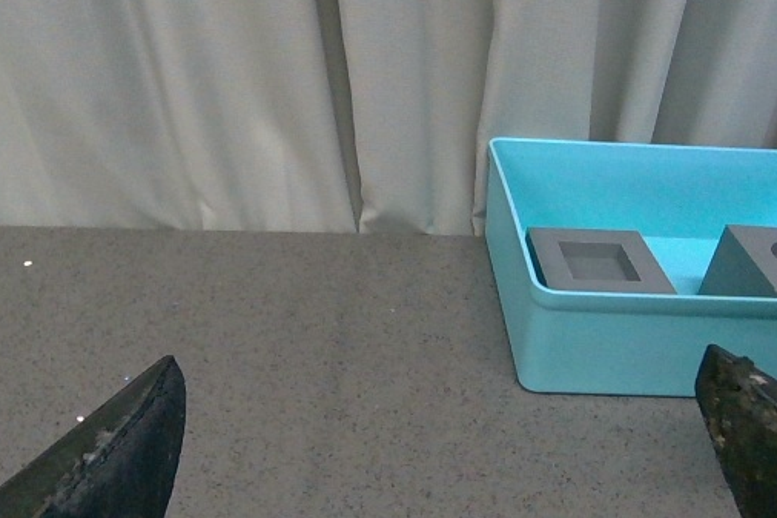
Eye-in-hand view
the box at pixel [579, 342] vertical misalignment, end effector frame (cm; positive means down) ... 19.0
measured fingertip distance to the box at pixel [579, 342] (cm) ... 34.1
